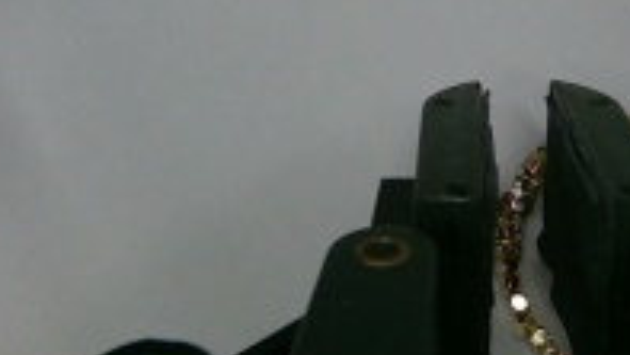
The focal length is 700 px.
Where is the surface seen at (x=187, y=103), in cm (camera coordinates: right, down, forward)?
(-2.3, -1.4, 13.5)

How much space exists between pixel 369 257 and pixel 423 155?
17mm

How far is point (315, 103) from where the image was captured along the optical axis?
127 millimetres

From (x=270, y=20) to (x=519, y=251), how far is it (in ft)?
0.220

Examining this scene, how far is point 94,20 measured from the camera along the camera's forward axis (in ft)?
0.493

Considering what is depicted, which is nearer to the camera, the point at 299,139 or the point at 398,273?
the point at 398,273

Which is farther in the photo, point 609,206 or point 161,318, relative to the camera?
point 161,318

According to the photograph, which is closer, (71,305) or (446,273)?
(446,273)

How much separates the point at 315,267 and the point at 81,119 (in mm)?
56

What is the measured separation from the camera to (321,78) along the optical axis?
12.9cm

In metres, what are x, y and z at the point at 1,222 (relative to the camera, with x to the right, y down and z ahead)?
(-0.054, 0.007, 0.137)

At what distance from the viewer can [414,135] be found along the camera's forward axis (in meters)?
0.119

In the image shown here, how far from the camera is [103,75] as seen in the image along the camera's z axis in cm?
14.4

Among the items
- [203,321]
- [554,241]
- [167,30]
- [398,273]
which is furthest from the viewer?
[167,30]

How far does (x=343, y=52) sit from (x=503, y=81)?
0.101ft

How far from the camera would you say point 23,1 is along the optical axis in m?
0.158

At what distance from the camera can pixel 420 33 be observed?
12.7 centimetres

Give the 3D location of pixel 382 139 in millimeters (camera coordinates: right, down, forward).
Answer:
(12, -7, 120)

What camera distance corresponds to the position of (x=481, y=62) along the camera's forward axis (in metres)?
0.120

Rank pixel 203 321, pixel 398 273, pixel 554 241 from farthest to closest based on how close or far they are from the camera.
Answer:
pixel 203 321, pixel 554 241, pixel 398 273

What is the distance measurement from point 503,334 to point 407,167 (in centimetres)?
3.1

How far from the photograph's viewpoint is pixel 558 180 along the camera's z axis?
0.082m
